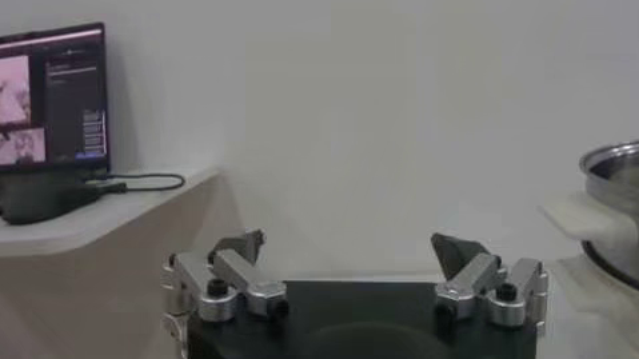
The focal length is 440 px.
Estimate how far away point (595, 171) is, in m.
0.412
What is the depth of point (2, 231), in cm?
45.3
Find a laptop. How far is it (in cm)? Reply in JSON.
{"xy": [20, 123], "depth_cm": 75.0}
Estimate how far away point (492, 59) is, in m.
0.646
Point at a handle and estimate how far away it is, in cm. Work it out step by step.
Pixel: (587, 220)
Edges: (551, 202), (635, 245)
Size in the image = √((635 - 551)² + (245 - 202)²) = 94 px
Real size ≈ 7.0 cm
Distance = focal length · real size / size in the image = 440 · 7.0 / 94 = 32.8 cm
